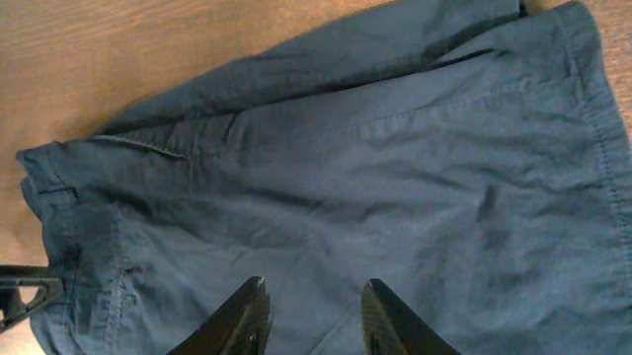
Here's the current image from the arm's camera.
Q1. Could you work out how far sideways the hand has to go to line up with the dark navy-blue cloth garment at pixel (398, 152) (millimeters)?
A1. Right 62 mm

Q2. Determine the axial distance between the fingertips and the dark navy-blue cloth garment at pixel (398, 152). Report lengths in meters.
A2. 0.153 m

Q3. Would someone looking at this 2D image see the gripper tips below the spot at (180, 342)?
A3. No

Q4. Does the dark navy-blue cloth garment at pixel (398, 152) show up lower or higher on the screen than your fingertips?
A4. Higher

